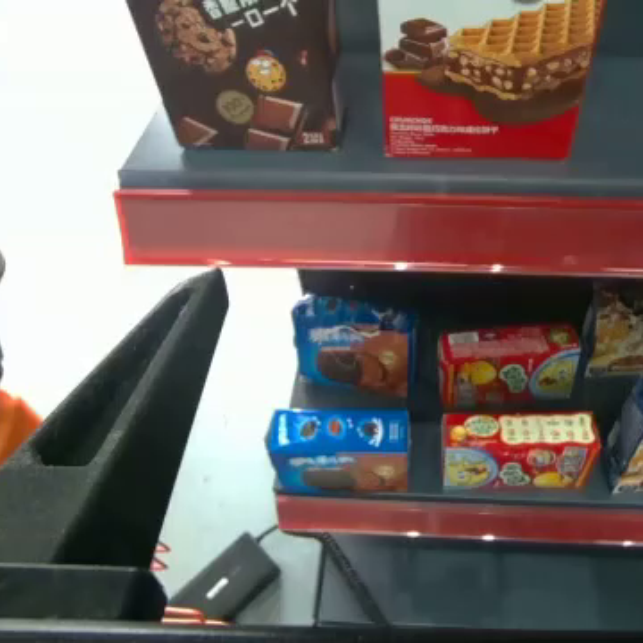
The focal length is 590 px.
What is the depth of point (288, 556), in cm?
87.5
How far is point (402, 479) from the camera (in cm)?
54.6
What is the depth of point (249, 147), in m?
0.286
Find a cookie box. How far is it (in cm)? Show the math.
Position in the image: (238, 65)
Edges: (154, 75), (333, 75)
Apparent span = 333 - 154 = 179 px
Real span ≈ 8.2 cm
Distance = focal length * real span / apparent span = 590 * 8.2 / 179 = 27.0 cm
